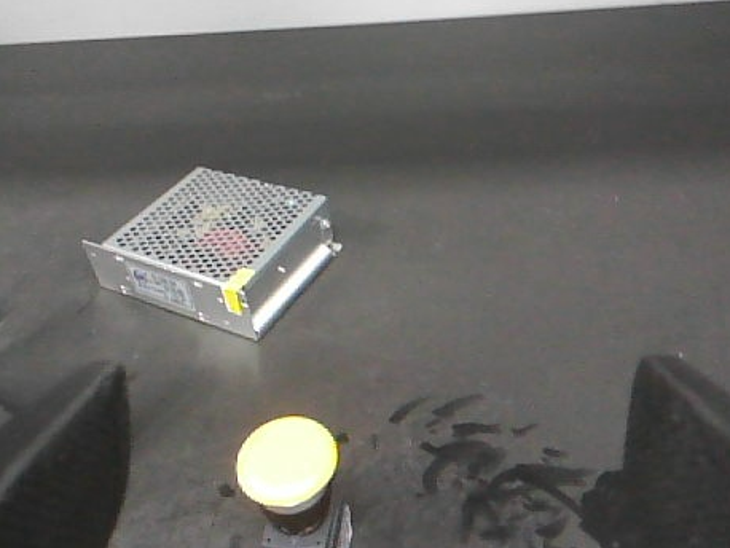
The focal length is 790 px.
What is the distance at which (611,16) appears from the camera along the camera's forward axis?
0.768 meters

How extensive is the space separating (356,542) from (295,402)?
0.297 feet

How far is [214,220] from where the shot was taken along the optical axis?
504 mm

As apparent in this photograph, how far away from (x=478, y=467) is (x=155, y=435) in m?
0.169

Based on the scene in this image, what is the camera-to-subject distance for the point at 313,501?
1.007 ft

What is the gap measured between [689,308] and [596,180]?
0.453 feet

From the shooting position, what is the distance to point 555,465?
381mm

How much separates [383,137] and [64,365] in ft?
0.984

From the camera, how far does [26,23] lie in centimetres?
86.8

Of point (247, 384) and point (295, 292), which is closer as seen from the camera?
point (247, 384)

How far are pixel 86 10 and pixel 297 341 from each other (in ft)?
1.860

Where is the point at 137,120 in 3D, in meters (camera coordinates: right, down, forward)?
(-0.203, -0.138, 0.706)

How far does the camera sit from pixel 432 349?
447mm

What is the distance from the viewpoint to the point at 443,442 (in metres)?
0.399

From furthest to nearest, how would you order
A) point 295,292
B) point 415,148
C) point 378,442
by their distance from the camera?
point 415,148 → point 295,292 → point 378,442

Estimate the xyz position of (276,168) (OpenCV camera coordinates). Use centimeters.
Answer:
(-7.0, -8.3, 61.7)

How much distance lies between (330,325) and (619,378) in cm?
16.5

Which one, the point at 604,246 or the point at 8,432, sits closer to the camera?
the point at 8,432

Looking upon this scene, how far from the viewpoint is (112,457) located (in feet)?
0.377

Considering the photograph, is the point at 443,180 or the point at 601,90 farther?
the point at 601,90

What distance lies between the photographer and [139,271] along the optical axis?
487 millimetres

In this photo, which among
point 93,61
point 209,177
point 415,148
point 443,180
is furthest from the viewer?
point 93,61

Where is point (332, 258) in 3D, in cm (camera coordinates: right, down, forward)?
(-2.2, -1.0, 52.1)
